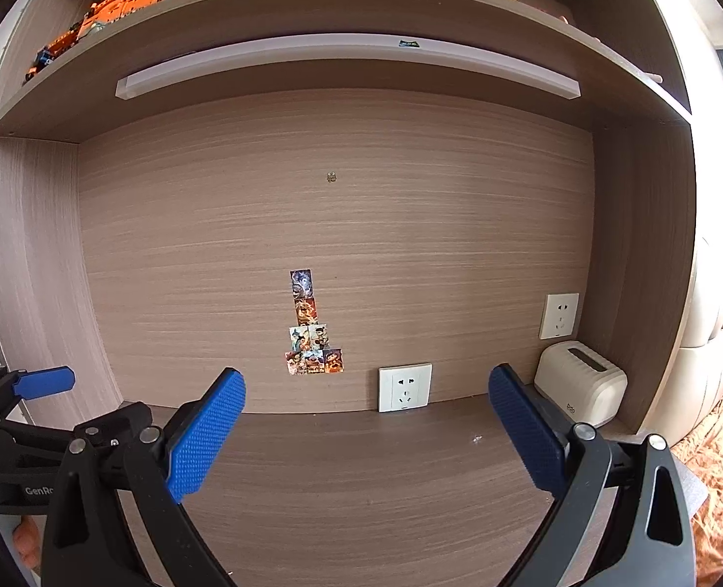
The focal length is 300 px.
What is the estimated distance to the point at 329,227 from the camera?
391mm

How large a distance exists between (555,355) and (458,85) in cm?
45.7

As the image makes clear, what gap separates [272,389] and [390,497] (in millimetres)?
249

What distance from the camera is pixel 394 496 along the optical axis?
0.307 meters

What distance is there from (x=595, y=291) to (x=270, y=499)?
62.3 centimetres

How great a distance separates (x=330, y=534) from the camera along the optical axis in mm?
254

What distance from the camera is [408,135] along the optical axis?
1.193 ft

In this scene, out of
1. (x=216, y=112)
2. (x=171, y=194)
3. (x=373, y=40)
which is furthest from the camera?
(x=171, y=194)

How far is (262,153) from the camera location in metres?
0.353

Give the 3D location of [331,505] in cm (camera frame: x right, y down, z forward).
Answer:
(-3.7, 25.5, 29.6)

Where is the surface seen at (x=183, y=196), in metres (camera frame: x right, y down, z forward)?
(-0.250, -0.135, 0.356)

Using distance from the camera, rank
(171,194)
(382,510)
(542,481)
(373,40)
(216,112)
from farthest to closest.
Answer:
(171,194) → (216,112) → (382,510) → (373,40) → (542,481)

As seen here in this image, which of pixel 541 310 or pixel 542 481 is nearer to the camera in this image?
pixel 542 481

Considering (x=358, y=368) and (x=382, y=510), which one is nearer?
(x=382, y=510)

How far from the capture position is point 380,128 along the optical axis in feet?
1.176

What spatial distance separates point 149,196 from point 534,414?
48.9cm

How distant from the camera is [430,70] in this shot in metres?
0.263

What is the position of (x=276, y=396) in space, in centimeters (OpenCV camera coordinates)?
(-13.9, 16.9, 45.9)

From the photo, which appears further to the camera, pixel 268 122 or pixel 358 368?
pixel 358 368

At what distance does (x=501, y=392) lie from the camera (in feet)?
0.319

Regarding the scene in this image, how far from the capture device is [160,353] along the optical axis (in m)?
0.419

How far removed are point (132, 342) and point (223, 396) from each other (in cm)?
47.4

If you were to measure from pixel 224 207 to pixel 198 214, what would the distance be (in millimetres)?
42
